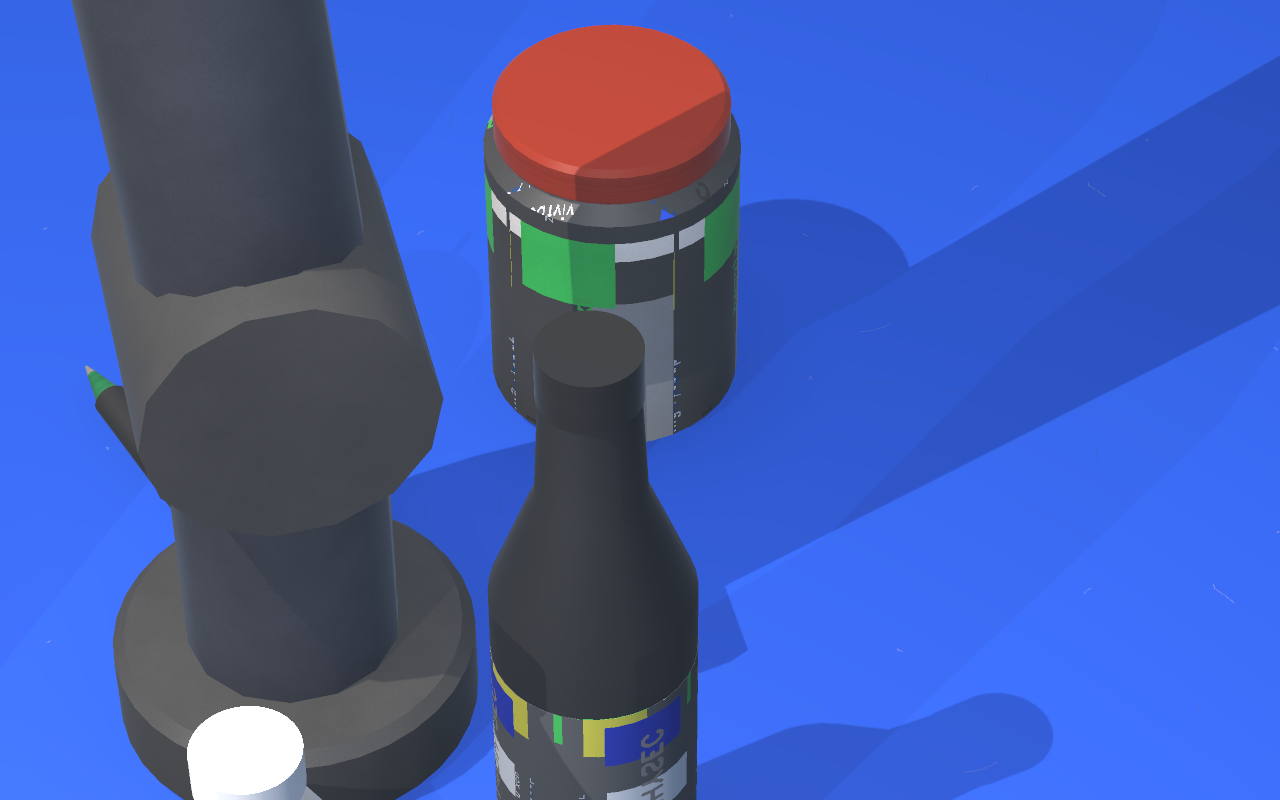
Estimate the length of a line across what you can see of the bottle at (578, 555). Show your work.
Actual size ≈ 5.3 cm
Endpoints: (498, 555), (688, 555)
Size in the image = 688 - 498 = 190 px
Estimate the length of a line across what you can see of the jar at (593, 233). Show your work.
Actual size ≈ 8.4 cm
Endpoints: (487, 233), (738, 233)
Size in the image = 738 - 487 = 251 px
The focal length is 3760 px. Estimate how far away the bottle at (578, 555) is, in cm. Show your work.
Distance from the camera = focal length · actual size / size in the image = 3760 · 5.3 / 190 = 104.9 cm
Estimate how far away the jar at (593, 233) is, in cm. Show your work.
Distance from the camera = focal length · actual size / size in the image = 3760 · 8.4 / 251 = 125.8 cm
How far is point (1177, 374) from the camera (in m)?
1.33
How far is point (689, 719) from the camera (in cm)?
109.1
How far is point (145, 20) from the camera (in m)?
0.99
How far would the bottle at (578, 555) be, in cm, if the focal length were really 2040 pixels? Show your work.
Distance from the camera = focal length · actual size / size in the image = 2040 · 5.3 / 190 = 56.9 cm
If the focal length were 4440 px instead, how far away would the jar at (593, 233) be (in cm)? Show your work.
Distance from the camera = focal length · actual size / size in the image = 4440 · 8.4 / 251 = 148.6 cm
